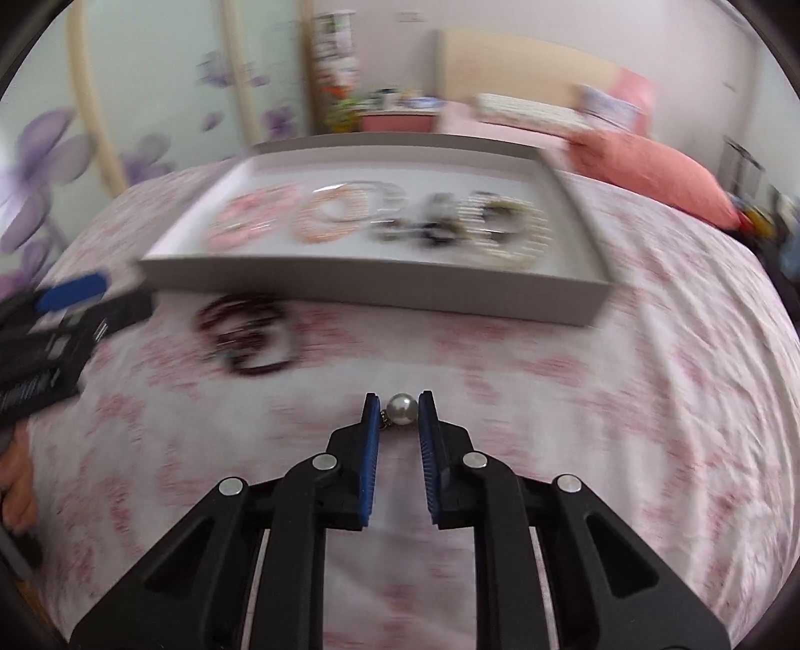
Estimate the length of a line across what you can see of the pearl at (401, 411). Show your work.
Actual size: about 1.3 cm
Edge pixels: (401, 393), (401, 425)
Size in pixels = 425 - 393 = 32 px
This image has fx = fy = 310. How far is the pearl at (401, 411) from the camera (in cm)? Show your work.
Distance from the camera = focal length * actual size / size in pixels = 310 * 1.3 / 32 = 12.6 cm
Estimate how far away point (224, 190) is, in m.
0.263
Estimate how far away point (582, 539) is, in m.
0.043
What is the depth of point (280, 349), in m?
0.150
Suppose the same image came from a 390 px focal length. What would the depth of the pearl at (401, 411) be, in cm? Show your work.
Distance from the camera = focal length * actual size / size in pixels = 390 * 1.3 / 32 = 15.8 cm
